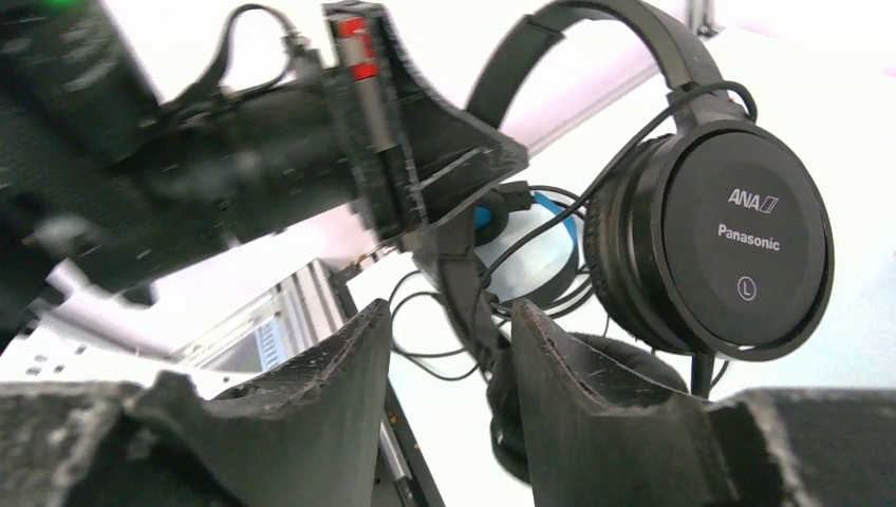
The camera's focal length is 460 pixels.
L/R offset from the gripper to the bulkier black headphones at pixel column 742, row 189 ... Right 0.10 metres.
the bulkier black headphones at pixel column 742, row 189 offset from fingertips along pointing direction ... 0.03 metres.
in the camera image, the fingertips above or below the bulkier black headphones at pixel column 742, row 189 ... Below.
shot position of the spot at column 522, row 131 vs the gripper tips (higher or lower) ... Higher.
